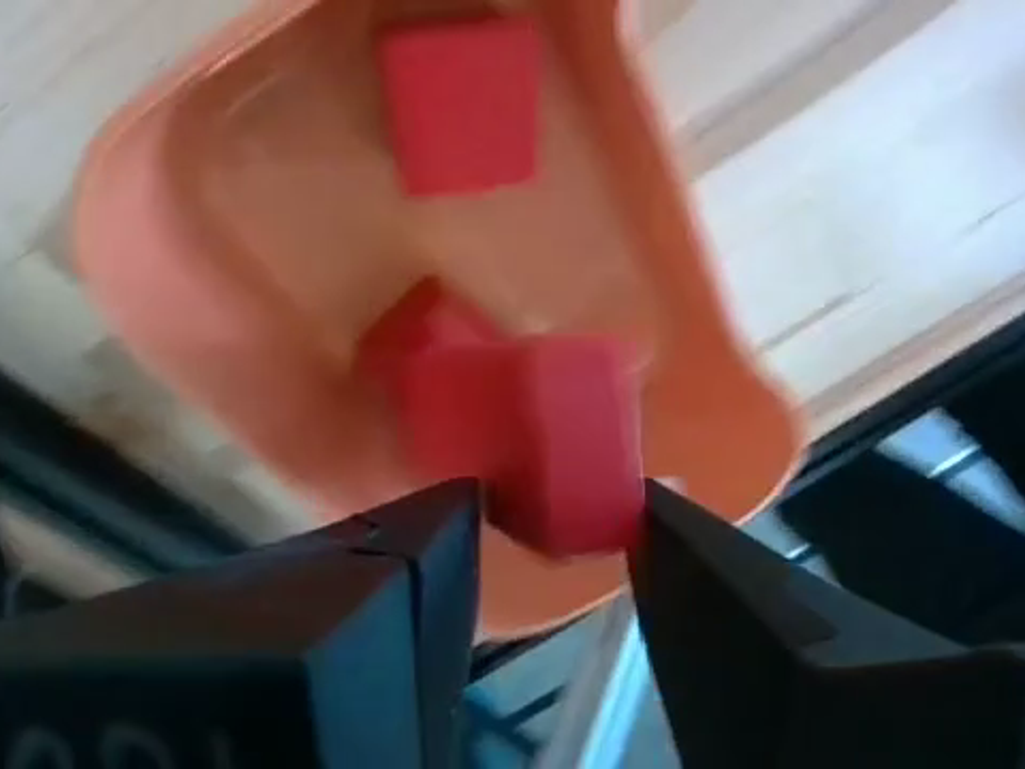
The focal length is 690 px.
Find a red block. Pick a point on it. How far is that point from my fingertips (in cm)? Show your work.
Where the fingertips would meet: pixel (553, 512), depth ~ 11.0 cm
Red block: pixel (462, 65), depth ~ 14.4 cm
Forward = object depth - fingertip depth = 14.4 - 11.0 = 3.4 cm
Right of the fingertips ~ -1.6 cm
Down from the fingertips ~ -8.7 cm
Distance = sqrt(forward**2 + right**2 + down**2) = sqrt(3.4**2 + (-1.6)**2 + (-8.7)**2) = 9.5 cm
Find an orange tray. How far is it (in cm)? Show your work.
Pixel: (257, 242)
Opposite edges: (77, 260), (705, 260)
Size in pixels = 705 - 77 = 628 px
True size ~ 14.1 cm
Depth = focal length * true size / size in pixels = 690 * 14.1 / 628 = 15.5 cm
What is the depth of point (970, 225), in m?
0.233
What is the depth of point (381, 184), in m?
0.172
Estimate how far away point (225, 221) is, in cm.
16.7
